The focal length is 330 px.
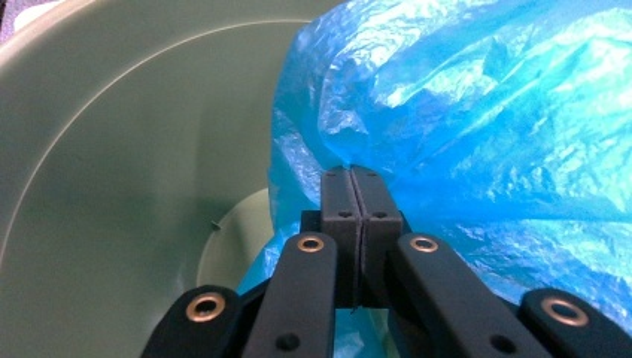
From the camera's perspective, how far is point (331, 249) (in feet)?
0.23

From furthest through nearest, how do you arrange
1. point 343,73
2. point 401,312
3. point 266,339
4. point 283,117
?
point 283,117
point 343,73
point 401,312
point 266,339

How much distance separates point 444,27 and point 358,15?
0.03 metres

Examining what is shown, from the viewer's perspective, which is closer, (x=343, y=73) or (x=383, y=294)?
(x=383, y=294)

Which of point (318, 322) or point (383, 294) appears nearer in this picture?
point (318, 322)

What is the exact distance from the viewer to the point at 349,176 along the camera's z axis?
4.13 inches

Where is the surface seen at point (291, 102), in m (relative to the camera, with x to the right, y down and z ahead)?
(-0.010, -0.030, 0.129)

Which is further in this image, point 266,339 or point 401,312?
point 401,312

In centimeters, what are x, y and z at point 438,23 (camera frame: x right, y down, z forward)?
(4.1, -5.2, 10.8)

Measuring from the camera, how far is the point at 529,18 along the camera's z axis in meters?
0.10

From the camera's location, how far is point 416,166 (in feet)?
0.38

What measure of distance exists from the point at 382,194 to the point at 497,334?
47mm

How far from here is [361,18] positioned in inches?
4.45

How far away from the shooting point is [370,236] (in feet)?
0.25

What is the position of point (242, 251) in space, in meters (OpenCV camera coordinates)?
(-0.060, 0.060, 0.267)

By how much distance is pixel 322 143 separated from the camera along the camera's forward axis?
0.12 metres

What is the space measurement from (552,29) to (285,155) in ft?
0.32

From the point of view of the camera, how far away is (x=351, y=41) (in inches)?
4.32

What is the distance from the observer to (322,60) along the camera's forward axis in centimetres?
11.4

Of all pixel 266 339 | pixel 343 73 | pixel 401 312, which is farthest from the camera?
pixel 343 73

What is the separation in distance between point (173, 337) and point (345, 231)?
42 millimetres
